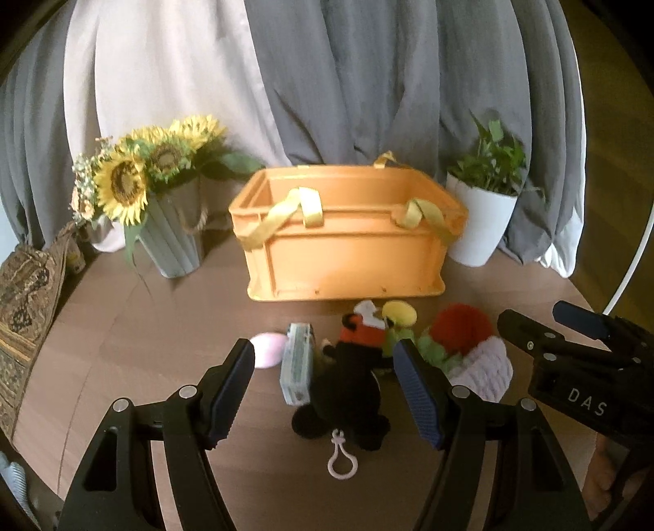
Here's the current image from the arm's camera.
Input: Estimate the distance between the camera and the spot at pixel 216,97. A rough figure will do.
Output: Maybe 33 centimetres.
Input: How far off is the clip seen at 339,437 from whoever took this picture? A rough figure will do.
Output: 20 centimetres.
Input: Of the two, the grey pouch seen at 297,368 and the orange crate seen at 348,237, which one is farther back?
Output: My answer is the orange crate.
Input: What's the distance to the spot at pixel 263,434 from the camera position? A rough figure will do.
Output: About 21 centimetres from the camera.
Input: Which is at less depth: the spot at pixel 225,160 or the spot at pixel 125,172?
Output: The spot at pixel 125,172.
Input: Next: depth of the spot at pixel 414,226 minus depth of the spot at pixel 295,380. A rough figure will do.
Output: 6 centimetres behind.
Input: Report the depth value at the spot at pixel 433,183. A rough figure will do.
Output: I'd say 35 centimetres.
